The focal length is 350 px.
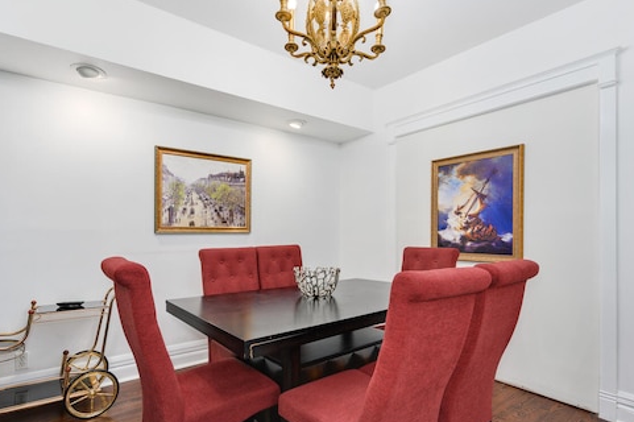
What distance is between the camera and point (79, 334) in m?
2.52

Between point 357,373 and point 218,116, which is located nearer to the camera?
point 357,373

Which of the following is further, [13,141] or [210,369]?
[13,141]

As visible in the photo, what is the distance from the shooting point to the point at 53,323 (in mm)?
2417

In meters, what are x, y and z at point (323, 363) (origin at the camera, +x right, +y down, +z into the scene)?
(0.03, 0.84, 1.88)

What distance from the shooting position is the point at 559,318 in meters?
2.56

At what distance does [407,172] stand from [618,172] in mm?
1654

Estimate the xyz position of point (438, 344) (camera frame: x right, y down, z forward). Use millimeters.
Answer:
(385, 431, 1114)

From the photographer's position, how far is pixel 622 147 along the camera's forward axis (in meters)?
2.34

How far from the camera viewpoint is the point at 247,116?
3358mm

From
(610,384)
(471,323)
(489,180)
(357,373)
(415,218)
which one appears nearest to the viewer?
(471,323)

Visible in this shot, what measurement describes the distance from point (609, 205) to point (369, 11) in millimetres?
2086

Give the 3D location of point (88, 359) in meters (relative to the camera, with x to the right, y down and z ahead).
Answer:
(-1.61, 1.05, 2.34)

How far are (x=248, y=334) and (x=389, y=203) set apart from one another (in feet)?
8.77

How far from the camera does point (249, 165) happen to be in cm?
351

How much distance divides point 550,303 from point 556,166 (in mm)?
1003

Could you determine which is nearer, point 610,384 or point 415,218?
point 610,384

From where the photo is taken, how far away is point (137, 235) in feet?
9.32

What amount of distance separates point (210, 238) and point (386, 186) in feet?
6.32

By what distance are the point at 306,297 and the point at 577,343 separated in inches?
76.1

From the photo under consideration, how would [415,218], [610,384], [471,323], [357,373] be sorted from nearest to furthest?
1. [471,323]
2. [357,373]
3. [610,384]
4. [415,218]

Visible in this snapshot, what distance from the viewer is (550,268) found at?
2.62 m

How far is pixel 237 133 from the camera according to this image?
11.4ft
